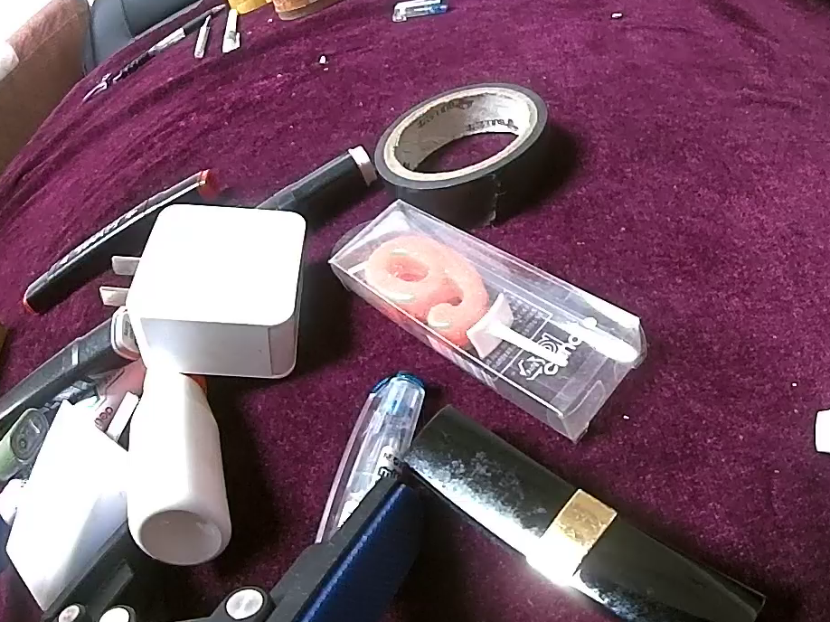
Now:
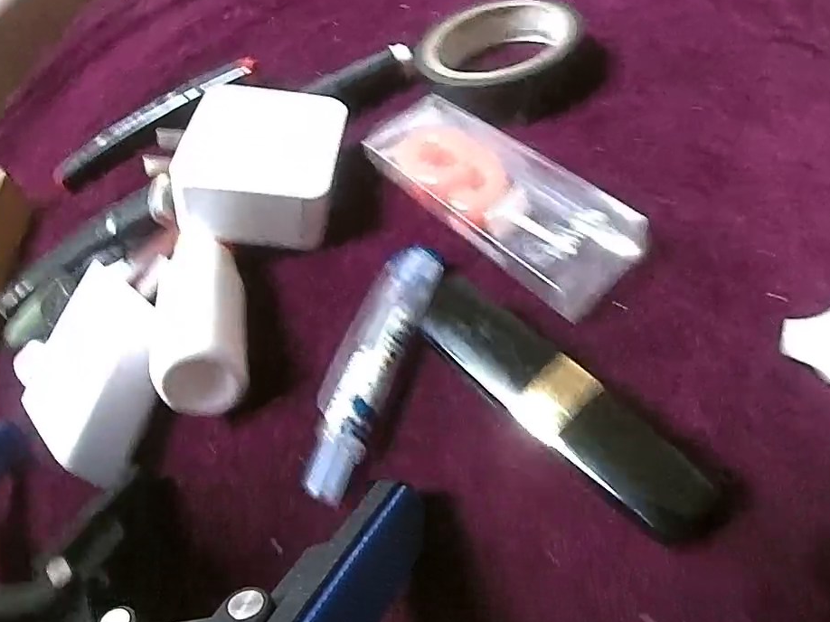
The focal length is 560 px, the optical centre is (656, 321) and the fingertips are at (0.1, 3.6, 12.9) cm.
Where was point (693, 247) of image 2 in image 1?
[691, 341]
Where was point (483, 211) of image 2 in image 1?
[462, 327]
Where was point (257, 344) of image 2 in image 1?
[237, 487]
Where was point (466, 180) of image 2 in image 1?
[441, 293]
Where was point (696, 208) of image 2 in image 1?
[689, 297]
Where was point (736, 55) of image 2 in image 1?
[708, 123]
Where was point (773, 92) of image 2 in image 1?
[752, 158]
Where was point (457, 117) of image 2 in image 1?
[424, 222]
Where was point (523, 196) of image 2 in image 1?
[504, 306]
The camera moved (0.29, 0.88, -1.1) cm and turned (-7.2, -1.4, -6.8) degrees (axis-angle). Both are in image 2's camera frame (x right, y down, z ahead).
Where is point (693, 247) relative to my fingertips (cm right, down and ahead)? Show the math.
Same point in image 1: (691, 341)
Lens distortion: small
With the camera's turn undone = (691, 341) rotated by (7.2, 1.4, 6.8) degrees = (706, 275)
Parallax in y = 275 - 247 = 28 px
Pixels from centre = 275 - 321 = -46 px
Depth = (focal length * move down - pixels from centre * move ahead) / parallax = (560 * 0.88 - (-46) * (-1.1)) / 28 = (492.8 - 50.6) / 28 = 442.2 / 28 = 15.8 cm
Right of the camera = (x - centre x) * depth / focal length = (693 - 656) * 15.8 / 560 = 1.0 cm
Down from the camera = (y - centre y) * depth / focal length = (247 - 321) * 15.8 / 560 = -2.1 cm
From the fingertips = (right, down, depth) - fingertips = (1.0, -2.1, 15.8) - (0.1, 3.6, 12.9) = (0.9, -5.7, 2.9) cm
Is that point where the fingertips would close? no
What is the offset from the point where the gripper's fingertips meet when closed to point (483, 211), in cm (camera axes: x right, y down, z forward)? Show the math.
Same point in image 1: (462, 327)
Lens distortion: too large to triangulate
Depth ≈ 14.1 cm
Right of the camera ≈ -4.6 cm
Down from the camera ≈ -2.9 cm
From the fingertips = (right, down, depth) - fingertips = (-4.6, -2.9, 14.1) - (0.1, 3.6, 12.9) = (-4.7, -6.5, 1.2) cm
Is that point where the fingertips would close? no
